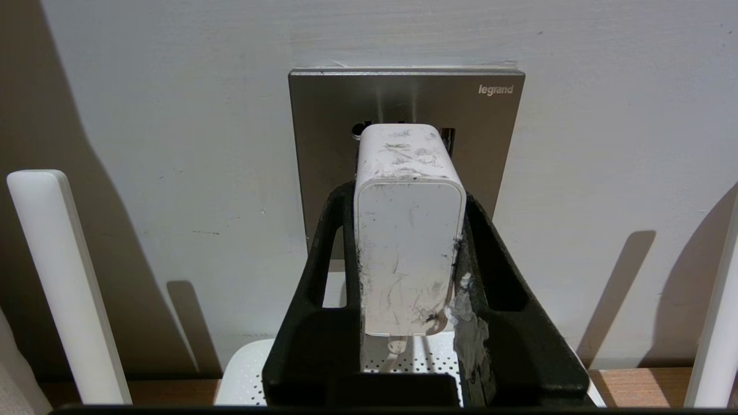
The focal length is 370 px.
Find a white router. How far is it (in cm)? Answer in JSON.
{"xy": [248, 374], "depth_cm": 21.7}
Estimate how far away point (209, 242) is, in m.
0.194
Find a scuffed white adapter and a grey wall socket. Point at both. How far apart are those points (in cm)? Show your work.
Scuffed white adapter: pixel (409, 236), depth ≈ 11.2 cm
Grey wall socket: pixel (490, 132), depth ≈ 15.2 cm
Offset across the image ≈ 5.4 cm
Depth offset = 15.2 - 11.2 = 4.0 cm
Total distance = √(offset across the image² + depth offset²) = √(5.4² + 4.0²) = 6.7 cm
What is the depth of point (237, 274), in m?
0.208
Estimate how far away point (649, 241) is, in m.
0.200
